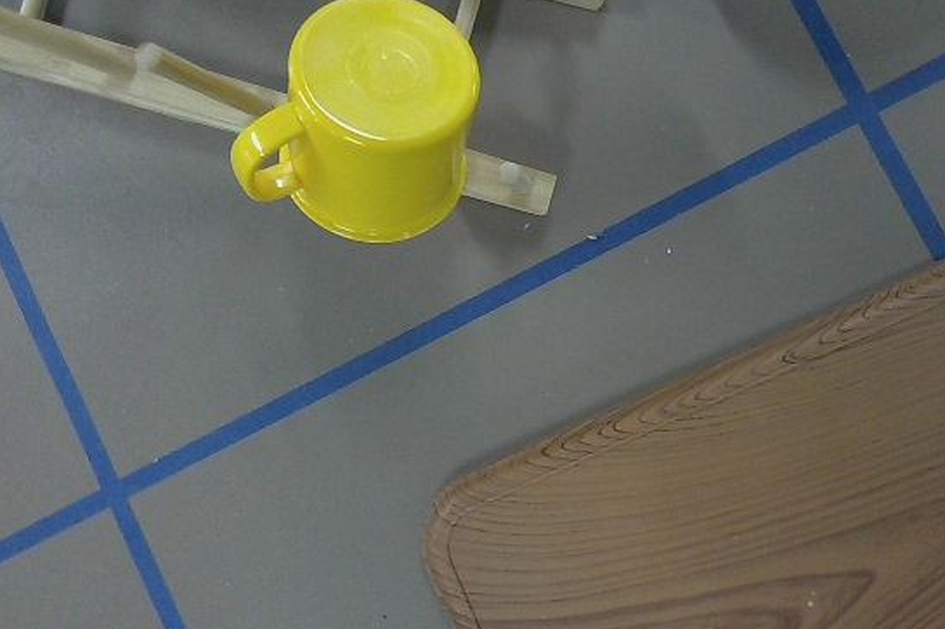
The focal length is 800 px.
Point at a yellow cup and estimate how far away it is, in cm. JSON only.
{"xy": [370, 132], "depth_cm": 27.0}
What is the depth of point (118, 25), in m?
0.401
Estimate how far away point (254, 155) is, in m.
0.285
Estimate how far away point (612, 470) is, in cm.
35.8
